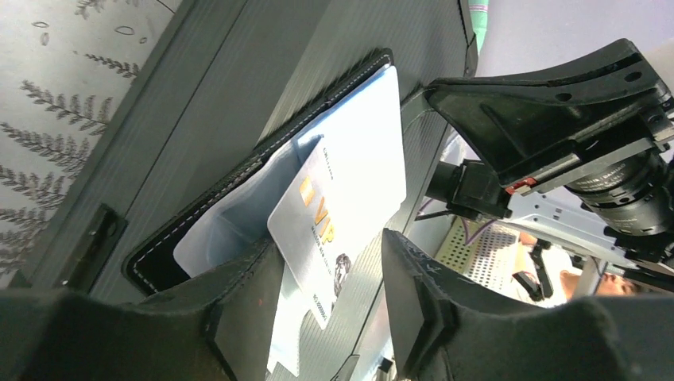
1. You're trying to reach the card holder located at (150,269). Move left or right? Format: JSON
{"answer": "left"}
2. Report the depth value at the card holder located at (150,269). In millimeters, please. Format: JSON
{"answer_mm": 112}
